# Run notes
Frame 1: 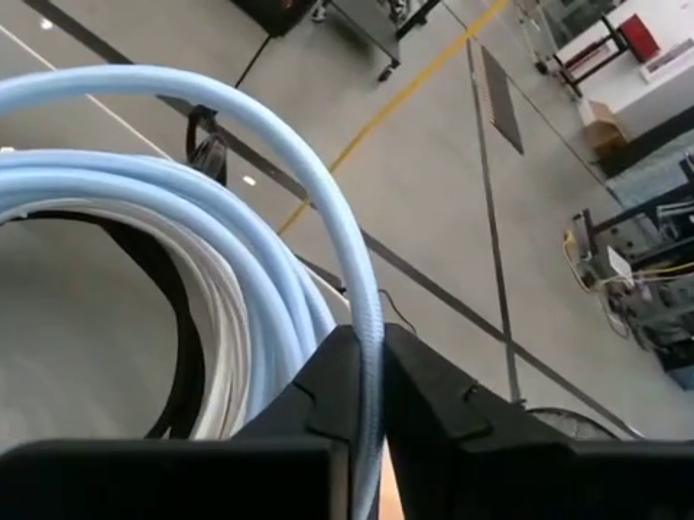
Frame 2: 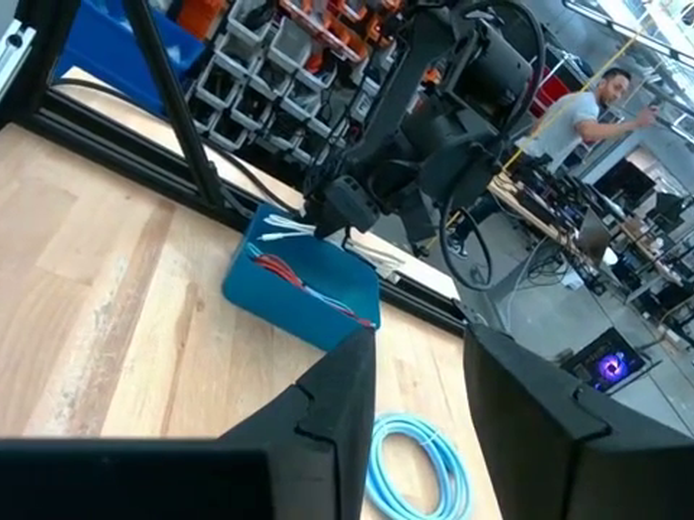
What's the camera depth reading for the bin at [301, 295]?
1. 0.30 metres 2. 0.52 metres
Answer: 2. 0.52 metres
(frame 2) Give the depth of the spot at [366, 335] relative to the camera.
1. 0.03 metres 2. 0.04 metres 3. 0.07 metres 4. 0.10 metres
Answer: 4. 0.10 metres
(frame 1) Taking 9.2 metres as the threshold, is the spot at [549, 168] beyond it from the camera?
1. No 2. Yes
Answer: 1. No
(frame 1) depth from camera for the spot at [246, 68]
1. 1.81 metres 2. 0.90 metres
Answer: 1. 1.81 metres
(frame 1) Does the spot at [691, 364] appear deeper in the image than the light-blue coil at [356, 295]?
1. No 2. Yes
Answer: 2. Yes
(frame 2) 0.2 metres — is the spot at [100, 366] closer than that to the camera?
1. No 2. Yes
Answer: 1. No
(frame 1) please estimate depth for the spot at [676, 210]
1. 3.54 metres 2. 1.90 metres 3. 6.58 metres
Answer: 1. 3.54 metres
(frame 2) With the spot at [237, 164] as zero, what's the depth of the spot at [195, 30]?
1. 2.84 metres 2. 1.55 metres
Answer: 2. 1.55 metres
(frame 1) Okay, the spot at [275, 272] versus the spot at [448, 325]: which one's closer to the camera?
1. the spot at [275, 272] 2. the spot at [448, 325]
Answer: 1. the spot at [275, 272]
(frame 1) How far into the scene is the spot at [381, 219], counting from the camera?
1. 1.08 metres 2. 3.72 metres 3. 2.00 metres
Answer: 3. 2.00 metres
